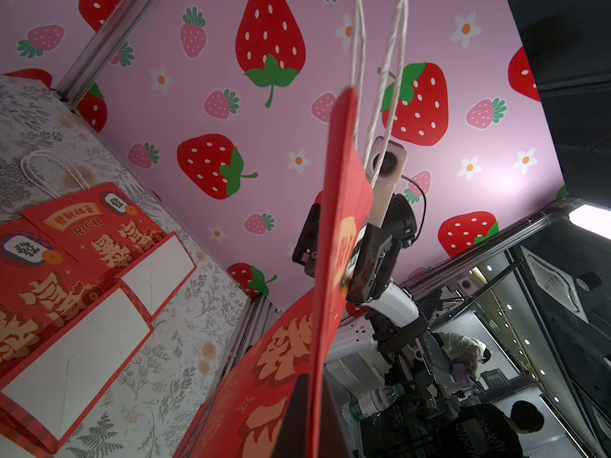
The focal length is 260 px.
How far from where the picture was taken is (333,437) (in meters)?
0.060

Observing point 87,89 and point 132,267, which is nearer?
point 132,267

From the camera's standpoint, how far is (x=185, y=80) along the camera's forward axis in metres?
0.660

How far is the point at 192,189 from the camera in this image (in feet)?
2.456

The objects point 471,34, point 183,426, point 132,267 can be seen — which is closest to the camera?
point 183,426

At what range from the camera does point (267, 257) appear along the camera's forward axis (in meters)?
0.798

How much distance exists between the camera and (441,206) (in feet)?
2.281

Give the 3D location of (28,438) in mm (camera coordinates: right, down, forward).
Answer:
(-319, 226, 304)

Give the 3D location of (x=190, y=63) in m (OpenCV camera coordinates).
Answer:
(-0.275, -0.373, 0.648)

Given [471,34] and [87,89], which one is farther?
[87,89]

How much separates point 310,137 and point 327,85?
0.390ft

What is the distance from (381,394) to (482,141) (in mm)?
742

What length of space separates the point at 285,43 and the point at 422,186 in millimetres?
475

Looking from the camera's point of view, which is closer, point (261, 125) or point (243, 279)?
point (261, 125)

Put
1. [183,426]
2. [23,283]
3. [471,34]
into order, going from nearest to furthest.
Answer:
[23,283], [183,426], [471,34]

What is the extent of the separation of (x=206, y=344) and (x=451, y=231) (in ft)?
2.286

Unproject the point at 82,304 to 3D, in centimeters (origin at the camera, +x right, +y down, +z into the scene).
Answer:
(-35.6, 11.4, 42.7)

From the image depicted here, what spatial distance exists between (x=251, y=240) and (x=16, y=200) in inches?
18.28

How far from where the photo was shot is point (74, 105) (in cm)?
69.4

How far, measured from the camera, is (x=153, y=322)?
0.506m

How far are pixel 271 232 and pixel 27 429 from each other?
552 millimetres

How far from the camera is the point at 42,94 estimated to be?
1.985ft

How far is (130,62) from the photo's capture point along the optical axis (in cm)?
66.0
